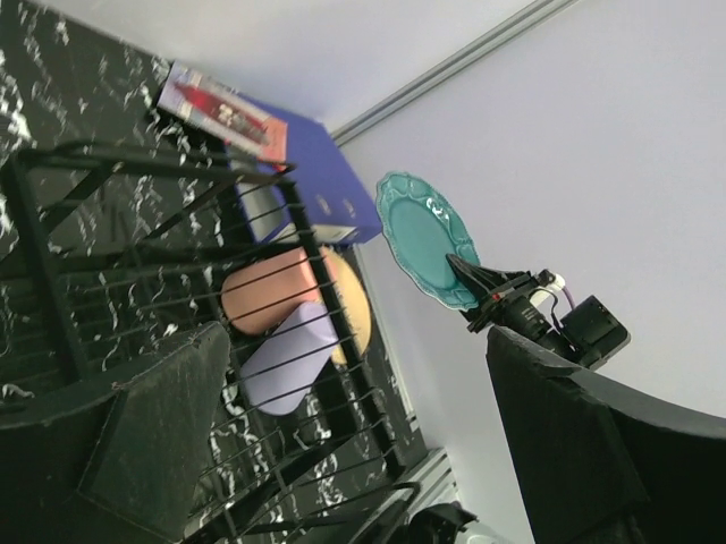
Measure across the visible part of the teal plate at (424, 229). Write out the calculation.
Actual size ≈ 20.1 cm
Edge pixels: (395, 172), (463, 308)
Apparent size = √((463 - 395)² + (308 - 172)²) = 152 px
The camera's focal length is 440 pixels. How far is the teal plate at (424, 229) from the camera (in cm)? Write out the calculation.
Distance from the camera = focal length × actual size / apparent size = 440 × 20.1 / 152 = 58.2 cm
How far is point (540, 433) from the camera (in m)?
0.11
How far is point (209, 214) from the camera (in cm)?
62.3
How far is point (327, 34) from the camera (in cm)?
71.7
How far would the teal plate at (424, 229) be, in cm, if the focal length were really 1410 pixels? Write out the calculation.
Distance from the camera = focal length × actual size / apparent size = 1410 × 20.1 / 152 = 186.5 cm
